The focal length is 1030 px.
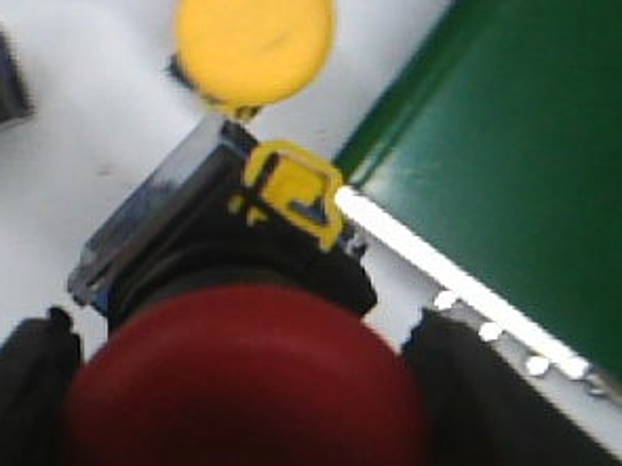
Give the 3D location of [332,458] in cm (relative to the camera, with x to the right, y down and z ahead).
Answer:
(0.2, 2.2, 10.5)

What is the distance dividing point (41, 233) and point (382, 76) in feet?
0.370

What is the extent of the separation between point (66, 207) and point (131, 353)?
8.26 inches

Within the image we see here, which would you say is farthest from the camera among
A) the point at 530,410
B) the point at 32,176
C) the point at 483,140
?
the point at 32,176

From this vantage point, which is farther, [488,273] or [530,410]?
[488,273]

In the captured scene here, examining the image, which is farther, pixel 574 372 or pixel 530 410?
pixel 574 372

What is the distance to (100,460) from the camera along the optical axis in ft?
0.343

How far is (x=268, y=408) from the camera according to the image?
0.103m

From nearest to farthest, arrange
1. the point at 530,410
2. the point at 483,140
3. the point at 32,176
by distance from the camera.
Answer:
the point at 530,410, the point at 483,140, the point at 32,176

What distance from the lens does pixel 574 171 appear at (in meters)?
0.252

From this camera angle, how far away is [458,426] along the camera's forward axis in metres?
0.106

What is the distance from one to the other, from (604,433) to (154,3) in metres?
0.191

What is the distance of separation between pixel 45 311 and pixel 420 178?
0.127 meters

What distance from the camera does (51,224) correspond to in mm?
305

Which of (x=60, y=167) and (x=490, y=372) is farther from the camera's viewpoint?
(x=60, y=167)

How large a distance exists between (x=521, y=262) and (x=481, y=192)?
0.76 inches

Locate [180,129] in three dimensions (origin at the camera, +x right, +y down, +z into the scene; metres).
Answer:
(-0.039, -0.031, 0.306)

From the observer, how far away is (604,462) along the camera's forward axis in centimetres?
9.2

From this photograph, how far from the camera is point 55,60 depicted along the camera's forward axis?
0.987 ft

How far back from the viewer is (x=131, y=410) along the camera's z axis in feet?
0.339

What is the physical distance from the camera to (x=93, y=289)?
5.79 inches

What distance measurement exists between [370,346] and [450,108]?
14.7cm

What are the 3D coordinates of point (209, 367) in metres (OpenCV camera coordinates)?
(-0.010, 0.013, 0.102)
